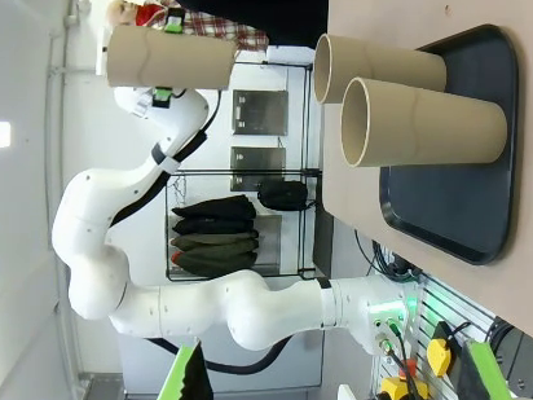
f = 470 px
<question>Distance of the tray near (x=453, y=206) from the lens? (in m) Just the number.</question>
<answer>0.56</answer>
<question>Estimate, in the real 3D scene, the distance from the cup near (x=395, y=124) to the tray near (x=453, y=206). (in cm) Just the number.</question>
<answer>20</answer>
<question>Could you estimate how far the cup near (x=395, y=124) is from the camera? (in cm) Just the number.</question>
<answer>41</answer>
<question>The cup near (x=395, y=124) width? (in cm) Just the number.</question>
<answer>7</answer>
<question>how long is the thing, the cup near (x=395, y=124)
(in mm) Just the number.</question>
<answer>172</answer>
